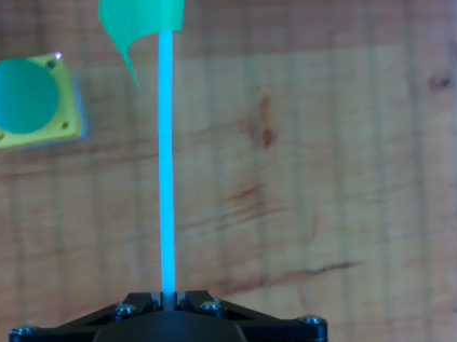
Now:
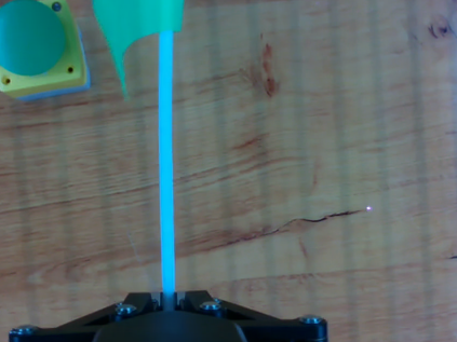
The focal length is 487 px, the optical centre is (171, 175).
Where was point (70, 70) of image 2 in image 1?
[65, 126]
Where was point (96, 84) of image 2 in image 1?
[93, 134]
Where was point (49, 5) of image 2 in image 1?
[42, 64]
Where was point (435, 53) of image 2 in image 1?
[437, 104]
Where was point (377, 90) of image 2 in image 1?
[377, 141]
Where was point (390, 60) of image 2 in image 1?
[391, 111]
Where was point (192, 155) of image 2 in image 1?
[189, 205]
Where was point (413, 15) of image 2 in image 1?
[414, 65]
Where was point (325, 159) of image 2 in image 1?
[324, 210]
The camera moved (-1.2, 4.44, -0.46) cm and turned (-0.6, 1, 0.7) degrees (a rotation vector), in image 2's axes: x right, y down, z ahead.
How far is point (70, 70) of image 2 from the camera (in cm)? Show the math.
In image 1: (65, 126)
Lens distortion: small
With the camera's turn undone = (65, 126) rotated by (0.6, -1, -0.7) degrees = (55, 122)
Parallax in y = 122 - 70 = 52 px
Pixels from centre = 122 - 175 = -53 px
Depth = (focal length · move down - pixels from centre · move ahead) / parallax = (487 · 4.44 - (-53) · (-0.46)) / 52 = (2162.28 - 24.38) / 52 = 2137.9 / 52 = 41.1 cm
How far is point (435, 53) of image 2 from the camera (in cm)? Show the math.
In image 1: (437, 104)
Lens distortion: small
With the camera's turn undone = (437, 104) rotated by (0.6, -1, -0.7) degrees = (426, 96)
Parallax in y = 96 - 53 = 43 px
Pixels from centre = 96 - 175 = -79 px
Depth = (focal length · move down - pixels from centre · move ahead) / parallax = (487 · 4.44 - (-79) · (-0.46)) / 43 = (2162.28 - 36.34) / 43 = 2125.94 / 43 = 49.4 cm
